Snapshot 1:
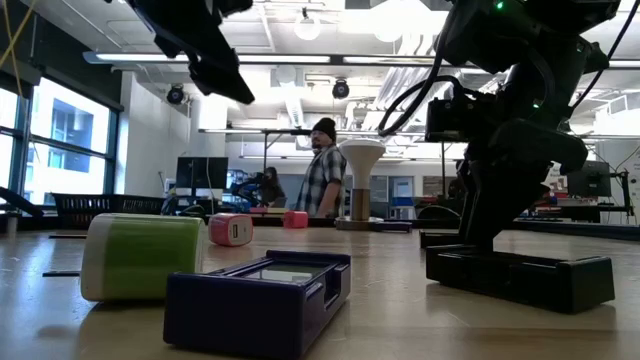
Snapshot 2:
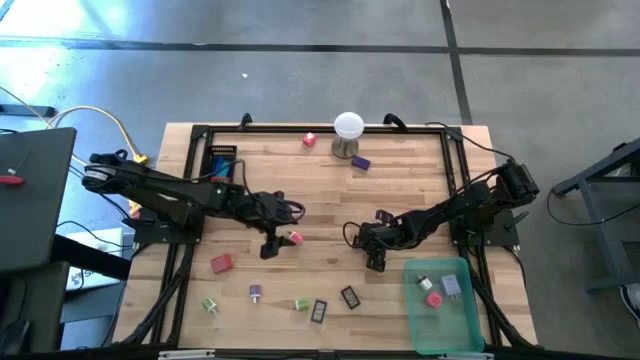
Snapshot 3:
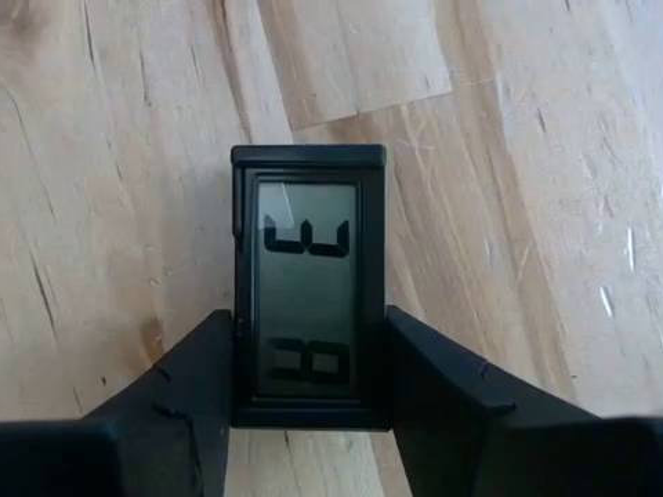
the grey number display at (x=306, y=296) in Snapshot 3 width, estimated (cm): 3
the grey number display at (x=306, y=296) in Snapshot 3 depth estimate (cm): 9
